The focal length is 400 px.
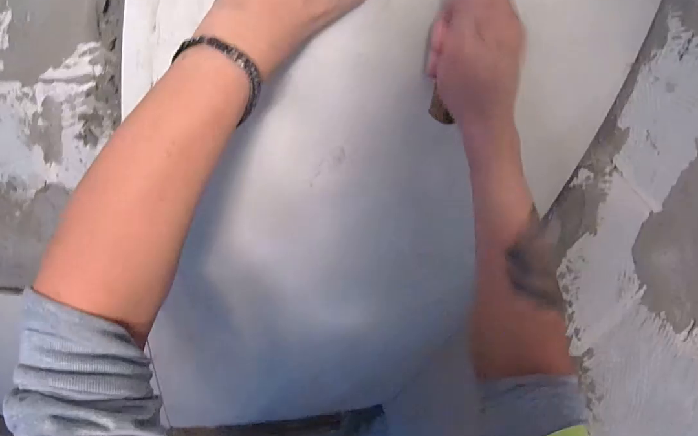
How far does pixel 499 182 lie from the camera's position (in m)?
0.288

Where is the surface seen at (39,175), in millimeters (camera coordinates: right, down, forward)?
(-310, -36, 310)

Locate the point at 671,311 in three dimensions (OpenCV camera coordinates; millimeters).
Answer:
(415, 131, 377)

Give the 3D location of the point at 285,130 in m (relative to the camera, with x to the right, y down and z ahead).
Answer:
(-0.058, -0.079, 0.354)

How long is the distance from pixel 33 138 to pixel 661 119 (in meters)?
0.734

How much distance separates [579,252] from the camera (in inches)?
21.30

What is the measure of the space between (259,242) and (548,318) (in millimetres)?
314

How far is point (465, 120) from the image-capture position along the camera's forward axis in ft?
0.952

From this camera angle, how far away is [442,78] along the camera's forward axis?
28.9 cm

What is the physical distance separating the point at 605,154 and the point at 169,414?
101.2 centimetres

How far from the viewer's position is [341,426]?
1.079 m

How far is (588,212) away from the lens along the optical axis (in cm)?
53.1

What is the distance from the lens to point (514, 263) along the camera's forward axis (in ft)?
0.982

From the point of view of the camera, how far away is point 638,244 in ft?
1.448

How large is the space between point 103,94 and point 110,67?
2.6 cm

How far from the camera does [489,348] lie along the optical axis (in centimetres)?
31.4
